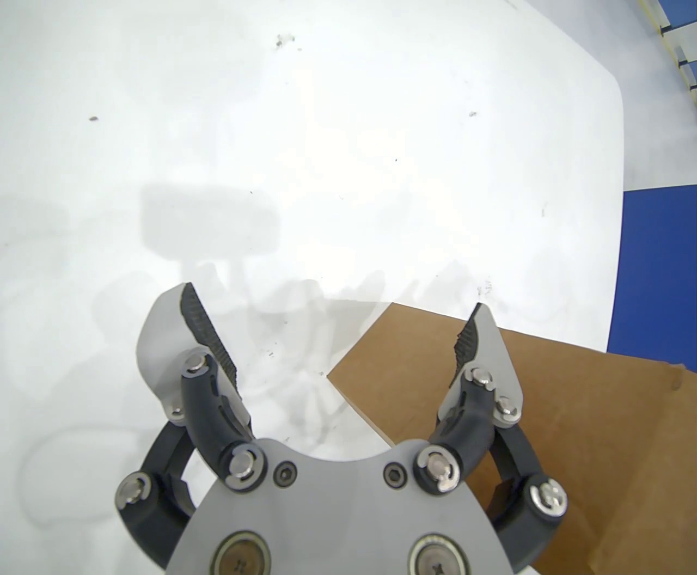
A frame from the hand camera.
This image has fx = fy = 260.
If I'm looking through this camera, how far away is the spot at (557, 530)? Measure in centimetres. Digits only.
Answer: 6.9
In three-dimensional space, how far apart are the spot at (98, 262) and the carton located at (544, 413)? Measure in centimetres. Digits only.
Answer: 20.3
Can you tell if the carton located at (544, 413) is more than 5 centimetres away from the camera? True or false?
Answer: True
